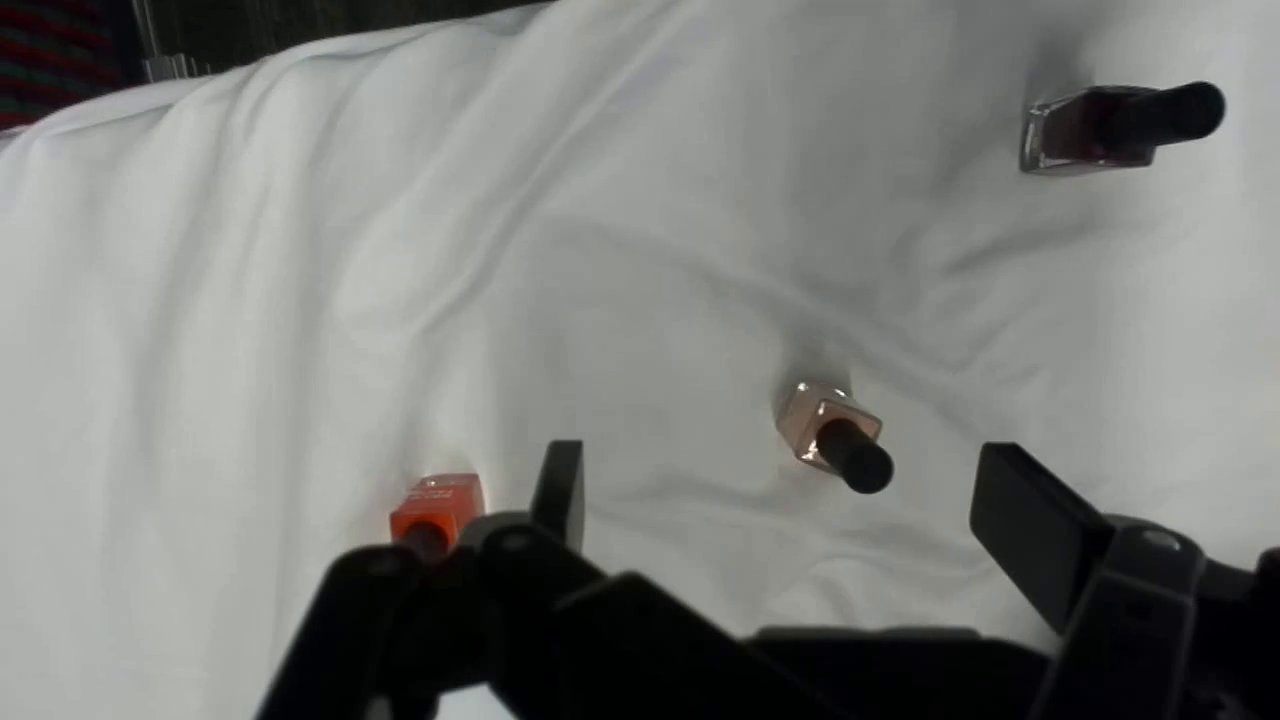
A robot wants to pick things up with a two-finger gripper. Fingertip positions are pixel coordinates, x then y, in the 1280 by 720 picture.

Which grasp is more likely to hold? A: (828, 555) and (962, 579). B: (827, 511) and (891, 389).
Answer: B

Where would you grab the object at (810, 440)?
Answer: [[799, 480], [882, 405]]

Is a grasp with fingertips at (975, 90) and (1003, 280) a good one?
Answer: No

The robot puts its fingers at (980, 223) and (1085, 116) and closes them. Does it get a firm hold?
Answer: No

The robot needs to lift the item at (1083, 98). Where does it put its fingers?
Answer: [[1095, 219], [1161, 20]]

